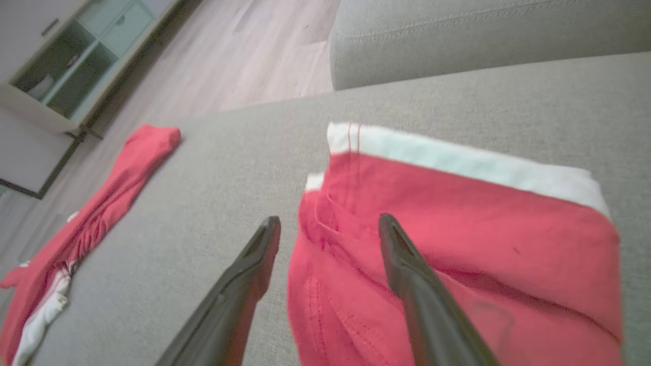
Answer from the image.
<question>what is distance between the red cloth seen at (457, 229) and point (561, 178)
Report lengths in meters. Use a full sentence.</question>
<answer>Between the red cloth seen at (457, 229) and point (561, 178), the distance is 0.067 m.</answer>
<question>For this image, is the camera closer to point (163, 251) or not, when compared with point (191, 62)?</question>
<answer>Yes.</answer>
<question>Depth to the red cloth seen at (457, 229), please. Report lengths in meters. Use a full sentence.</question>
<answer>The distance from the camera to the red cloth seen at (457, 229) is 0.144 m.</answer>
